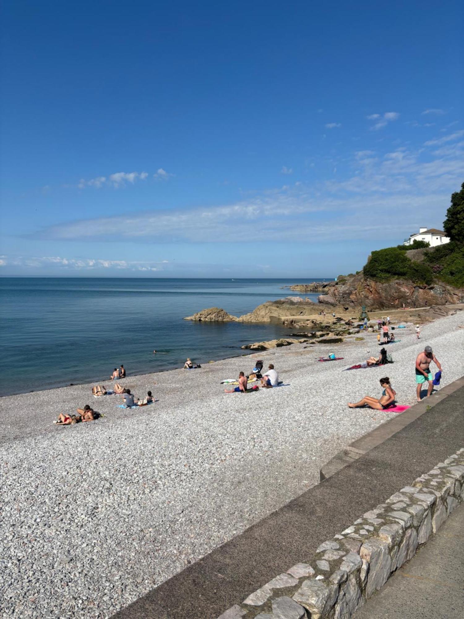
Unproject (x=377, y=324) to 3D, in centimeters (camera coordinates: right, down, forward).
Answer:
(1613, 163, 4456)

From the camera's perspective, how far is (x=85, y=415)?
605 inches

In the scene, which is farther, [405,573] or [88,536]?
[88,536]

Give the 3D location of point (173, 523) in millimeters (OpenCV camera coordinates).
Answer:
(-994, 3647, 6840)

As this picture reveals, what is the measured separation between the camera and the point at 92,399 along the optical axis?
19.8m

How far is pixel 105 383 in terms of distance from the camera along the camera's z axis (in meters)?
24.3

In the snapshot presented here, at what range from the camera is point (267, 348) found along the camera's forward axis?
3634 centimetres

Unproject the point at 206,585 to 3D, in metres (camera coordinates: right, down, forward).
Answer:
(-0.28, 2.97, 4.33)

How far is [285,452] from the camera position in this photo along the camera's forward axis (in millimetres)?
9711

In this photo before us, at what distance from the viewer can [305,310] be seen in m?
59.8

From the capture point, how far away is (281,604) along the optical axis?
135 inches

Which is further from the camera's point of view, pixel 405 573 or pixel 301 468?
pixel 301 468

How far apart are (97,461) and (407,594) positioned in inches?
291

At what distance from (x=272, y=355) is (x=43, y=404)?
17.6 metres

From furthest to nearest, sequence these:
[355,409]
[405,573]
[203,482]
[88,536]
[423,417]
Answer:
1. [355,409]
2. [423,417]
3. [203,482]
4. [88,536]
5. [405,573]

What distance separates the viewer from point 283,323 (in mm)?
54938

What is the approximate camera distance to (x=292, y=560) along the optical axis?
4742mm

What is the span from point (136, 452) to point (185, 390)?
34.5 feet

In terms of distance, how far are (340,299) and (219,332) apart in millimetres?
27551

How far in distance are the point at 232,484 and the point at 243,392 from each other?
880cm

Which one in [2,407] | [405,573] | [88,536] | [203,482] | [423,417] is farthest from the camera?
[2,407]

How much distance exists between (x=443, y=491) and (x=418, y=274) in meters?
58.8

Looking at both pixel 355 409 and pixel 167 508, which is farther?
pixel 355 409
